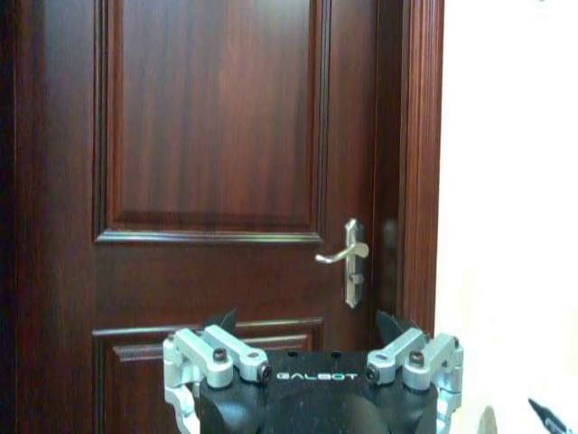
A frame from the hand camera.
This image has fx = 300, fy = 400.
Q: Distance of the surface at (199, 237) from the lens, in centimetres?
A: 57.9 centimetres
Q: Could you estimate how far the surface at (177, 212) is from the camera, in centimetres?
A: 57.1 centimetres
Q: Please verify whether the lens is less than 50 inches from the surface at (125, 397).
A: Yep
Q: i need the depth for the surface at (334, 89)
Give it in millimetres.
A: 640 millimetres
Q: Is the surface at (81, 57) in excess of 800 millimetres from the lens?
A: Nope
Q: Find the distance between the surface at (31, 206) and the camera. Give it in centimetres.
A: 51.1 centimetres
